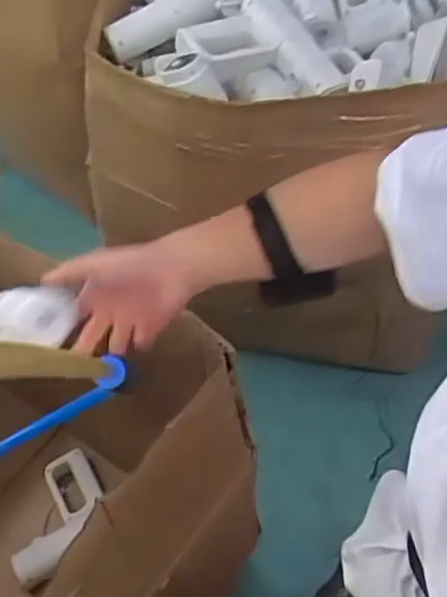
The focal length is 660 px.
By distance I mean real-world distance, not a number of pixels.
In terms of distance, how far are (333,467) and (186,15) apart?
81.4 centimetres

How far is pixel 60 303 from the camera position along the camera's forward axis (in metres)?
0.60

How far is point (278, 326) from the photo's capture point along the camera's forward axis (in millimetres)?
1378

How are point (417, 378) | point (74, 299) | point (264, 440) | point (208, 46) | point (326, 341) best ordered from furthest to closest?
point (326, 341) → point (417, 378) → point (264, 440) → point (208, 46) → point (74, 299)

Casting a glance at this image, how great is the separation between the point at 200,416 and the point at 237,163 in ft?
1.59

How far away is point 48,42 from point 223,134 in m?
0.57

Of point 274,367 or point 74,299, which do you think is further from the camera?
point 274,367

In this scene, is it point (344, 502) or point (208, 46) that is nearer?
point (208, 46)

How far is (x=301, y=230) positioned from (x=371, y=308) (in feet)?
2.82

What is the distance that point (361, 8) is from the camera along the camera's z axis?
1.14 meters

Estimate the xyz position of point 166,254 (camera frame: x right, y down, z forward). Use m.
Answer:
(-0.051, -0.039, 0.583)

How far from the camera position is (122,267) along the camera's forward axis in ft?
1.93

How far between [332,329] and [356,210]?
2.855ft

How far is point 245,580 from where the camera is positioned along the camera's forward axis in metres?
1.06

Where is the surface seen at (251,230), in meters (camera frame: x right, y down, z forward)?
(0.024, -0.057, 0.566)

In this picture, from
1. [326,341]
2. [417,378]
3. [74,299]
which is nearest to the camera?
[74,299]

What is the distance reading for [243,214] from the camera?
0.57m

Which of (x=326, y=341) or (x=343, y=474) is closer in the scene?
(x=343, y=474)

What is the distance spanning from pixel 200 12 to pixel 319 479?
2.699 feet

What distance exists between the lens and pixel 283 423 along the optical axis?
3.667 ft

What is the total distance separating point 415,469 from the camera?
499 mm

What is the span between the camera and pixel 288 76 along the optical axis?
1.00m

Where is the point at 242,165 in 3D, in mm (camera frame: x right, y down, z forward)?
(28, -198, 999)
